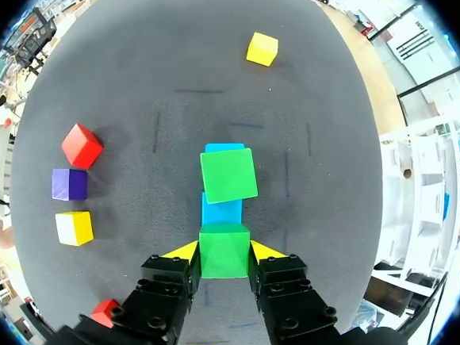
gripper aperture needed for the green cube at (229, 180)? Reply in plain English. It measures about 2.9 centimeters.
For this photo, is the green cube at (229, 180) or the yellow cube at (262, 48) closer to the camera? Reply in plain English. The green cube sits closer.
